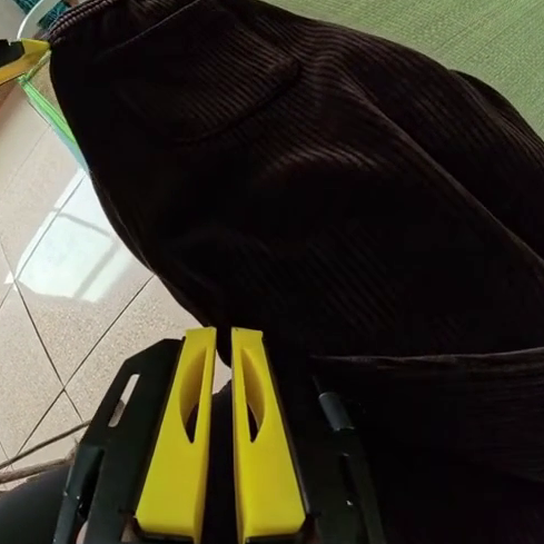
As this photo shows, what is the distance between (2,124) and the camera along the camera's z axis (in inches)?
79.57

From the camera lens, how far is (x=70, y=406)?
3.496 feet

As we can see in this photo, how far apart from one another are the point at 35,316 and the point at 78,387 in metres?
0.499

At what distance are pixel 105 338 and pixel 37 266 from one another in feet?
2.252

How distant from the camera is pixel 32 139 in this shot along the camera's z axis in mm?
1718

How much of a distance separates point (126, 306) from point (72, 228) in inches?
22.67

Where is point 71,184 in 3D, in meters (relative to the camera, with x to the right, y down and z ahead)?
(-1.018, -0.512, 1.416)

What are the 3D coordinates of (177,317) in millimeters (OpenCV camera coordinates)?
(-324, 151, 1029)

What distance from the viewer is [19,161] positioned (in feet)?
5.582

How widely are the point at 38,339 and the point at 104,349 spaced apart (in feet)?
1.586

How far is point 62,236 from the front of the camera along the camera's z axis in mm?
1332

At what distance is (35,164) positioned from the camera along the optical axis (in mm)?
1612

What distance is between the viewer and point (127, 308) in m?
1.102

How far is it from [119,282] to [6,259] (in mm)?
1048

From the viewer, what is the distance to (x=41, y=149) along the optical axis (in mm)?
1632

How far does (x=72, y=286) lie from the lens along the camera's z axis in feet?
4.011

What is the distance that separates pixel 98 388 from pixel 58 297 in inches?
19.96

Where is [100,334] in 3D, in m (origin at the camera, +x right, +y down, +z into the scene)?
(-0.687, 0.230, 1.110)
